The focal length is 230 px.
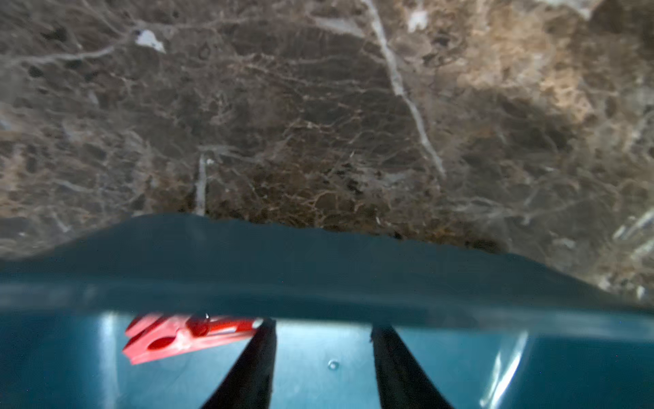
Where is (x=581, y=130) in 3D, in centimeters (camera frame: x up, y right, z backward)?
(3.1, 12.8, -11.2)

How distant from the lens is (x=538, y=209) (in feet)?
0.393

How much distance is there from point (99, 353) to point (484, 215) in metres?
0.188

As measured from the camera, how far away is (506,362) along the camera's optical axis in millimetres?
135

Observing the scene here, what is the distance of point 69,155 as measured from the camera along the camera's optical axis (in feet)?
0.283

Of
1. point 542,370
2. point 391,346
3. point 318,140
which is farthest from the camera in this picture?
point 542,370

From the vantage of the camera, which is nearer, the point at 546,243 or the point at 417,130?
the point at 417,130

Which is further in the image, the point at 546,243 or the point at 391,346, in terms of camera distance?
the point at 546,243

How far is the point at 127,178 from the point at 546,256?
20.9 cm

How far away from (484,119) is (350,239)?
0.080 metres

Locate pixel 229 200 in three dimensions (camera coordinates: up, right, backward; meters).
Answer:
(-0.001, -0.039, -0.098)

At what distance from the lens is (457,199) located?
0.112 metres

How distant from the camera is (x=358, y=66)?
0.304 feet

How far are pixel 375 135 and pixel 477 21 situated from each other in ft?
0.197

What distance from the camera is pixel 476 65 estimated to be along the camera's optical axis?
0.324 feet

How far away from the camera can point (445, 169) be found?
10.8cm

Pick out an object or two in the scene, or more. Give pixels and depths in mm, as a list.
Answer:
- red clothespin [183, 337]: 92 mm

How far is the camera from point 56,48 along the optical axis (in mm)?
79
